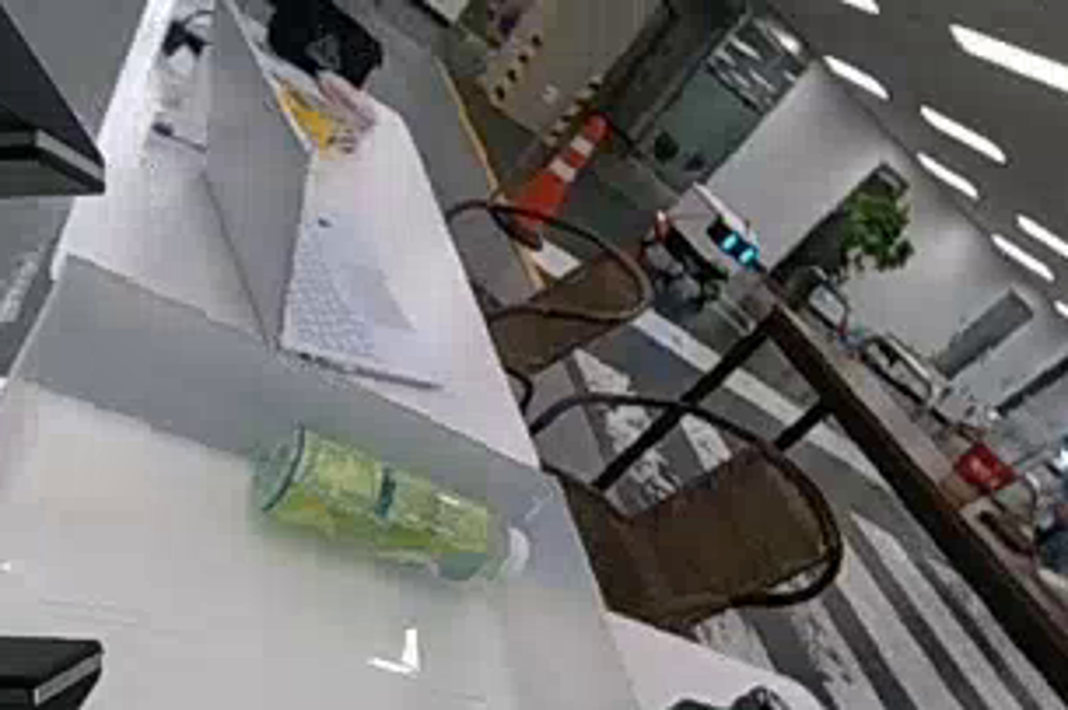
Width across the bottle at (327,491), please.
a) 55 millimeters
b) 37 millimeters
a
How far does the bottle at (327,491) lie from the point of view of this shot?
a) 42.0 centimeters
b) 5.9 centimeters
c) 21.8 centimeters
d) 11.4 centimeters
a
